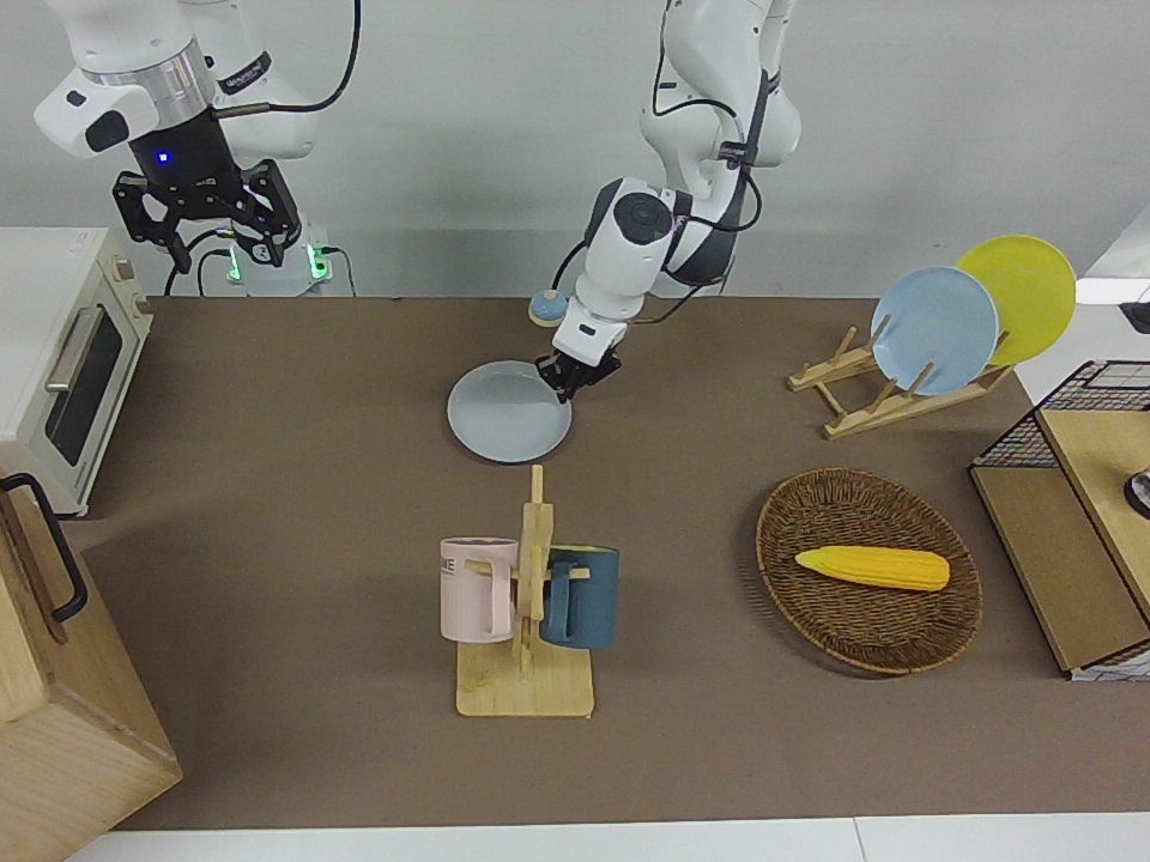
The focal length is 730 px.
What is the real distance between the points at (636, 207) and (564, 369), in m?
0.268
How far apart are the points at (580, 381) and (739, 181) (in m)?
0.335
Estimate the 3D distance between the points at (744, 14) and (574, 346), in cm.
41.2
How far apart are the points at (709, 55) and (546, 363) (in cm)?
42.0
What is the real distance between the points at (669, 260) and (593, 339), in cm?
13.7
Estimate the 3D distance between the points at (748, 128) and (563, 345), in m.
0.332
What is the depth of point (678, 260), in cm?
90.9
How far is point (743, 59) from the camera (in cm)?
83.7
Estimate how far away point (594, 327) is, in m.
0.914
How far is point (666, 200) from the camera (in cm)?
89.7
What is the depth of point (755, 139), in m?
0.870
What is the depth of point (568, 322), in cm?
91.7
